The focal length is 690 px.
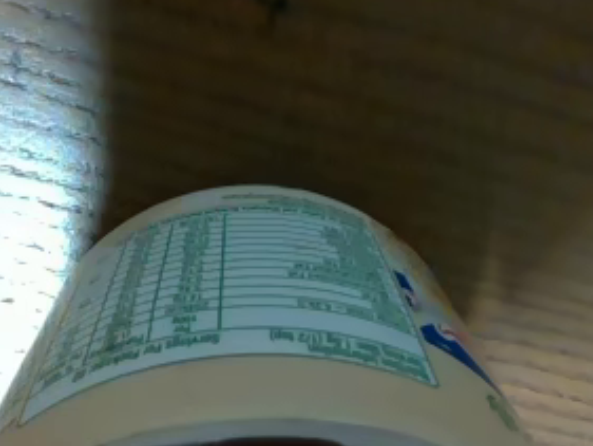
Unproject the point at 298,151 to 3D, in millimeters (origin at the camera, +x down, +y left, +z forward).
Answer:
(-11, 0, 104)

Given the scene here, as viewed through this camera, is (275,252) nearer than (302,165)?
Yes

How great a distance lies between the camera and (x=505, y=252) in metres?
0.113

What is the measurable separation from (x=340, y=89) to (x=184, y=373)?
0.181 feet

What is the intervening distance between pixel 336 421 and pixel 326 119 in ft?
0.185

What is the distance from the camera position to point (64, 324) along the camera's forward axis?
0.259 feet

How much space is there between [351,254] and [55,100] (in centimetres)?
4.9

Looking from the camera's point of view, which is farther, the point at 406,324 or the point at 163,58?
the point at 163,58

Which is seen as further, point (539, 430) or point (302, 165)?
point (539, 430)

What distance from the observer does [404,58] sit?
3.95 inches

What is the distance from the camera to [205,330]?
65mm

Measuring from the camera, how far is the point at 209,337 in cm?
6.4

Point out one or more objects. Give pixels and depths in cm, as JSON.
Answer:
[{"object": "bottle", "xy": [250, 335], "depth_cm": 6.4}]

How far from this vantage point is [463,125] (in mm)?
105

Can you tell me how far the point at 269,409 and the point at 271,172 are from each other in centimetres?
5.4

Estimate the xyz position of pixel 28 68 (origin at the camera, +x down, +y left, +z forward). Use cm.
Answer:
(-2.2, 3.8, 9.6)

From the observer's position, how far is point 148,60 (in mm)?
97

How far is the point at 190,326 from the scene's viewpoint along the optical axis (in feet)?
0.215
